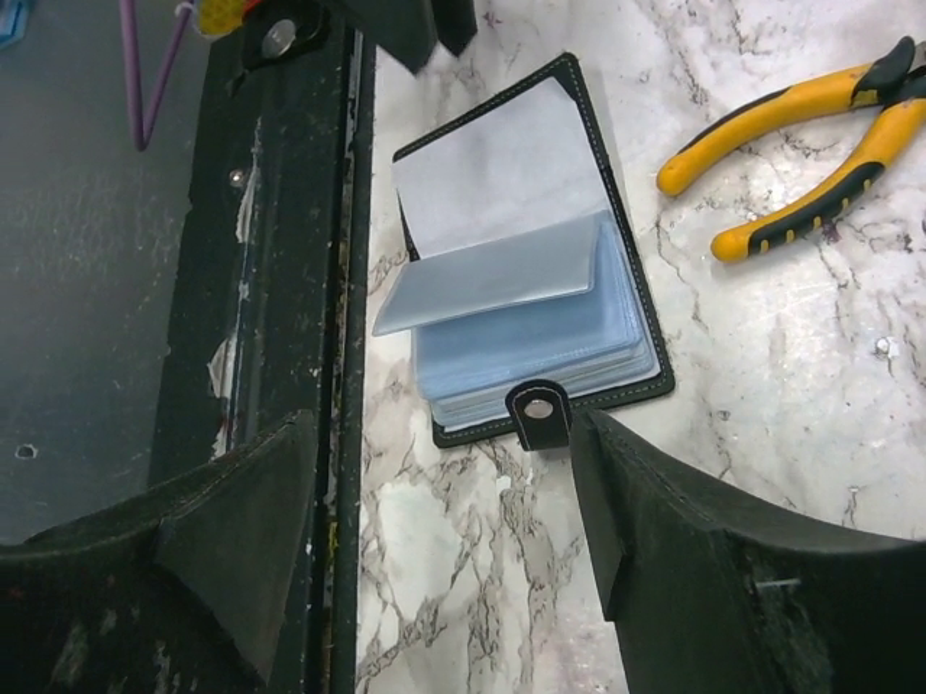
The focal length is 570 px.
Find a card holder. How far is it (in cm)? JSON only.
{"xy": [523, 300], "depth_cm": 20.8}
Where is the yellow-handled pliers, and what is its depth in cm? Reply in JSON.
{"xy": [891, 83], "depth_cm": 19.8}
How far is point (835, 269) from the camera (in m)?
0.202
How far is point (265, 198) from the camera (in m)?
0.351
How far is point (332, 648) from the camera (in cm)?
25.5
